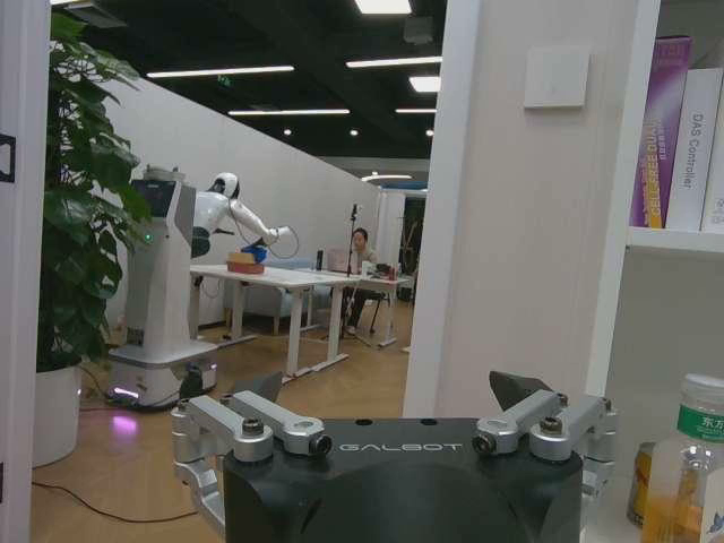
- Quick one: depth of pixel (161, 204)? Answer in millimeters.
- Around 2375 mm.
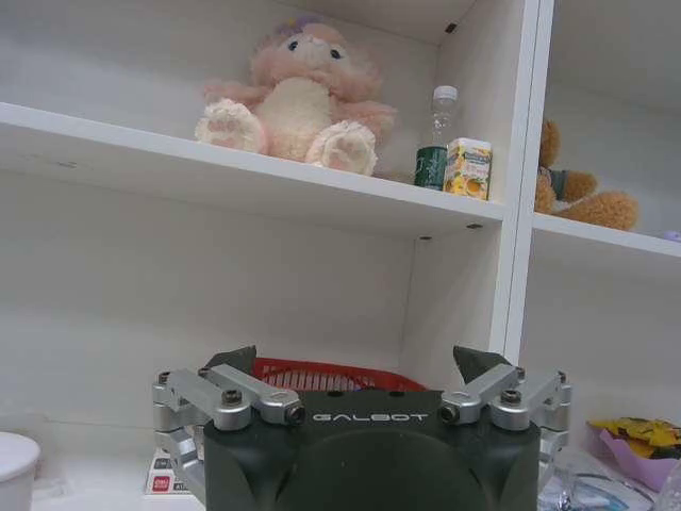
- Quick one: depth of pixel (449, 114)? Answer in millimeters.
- Around 552 mm.
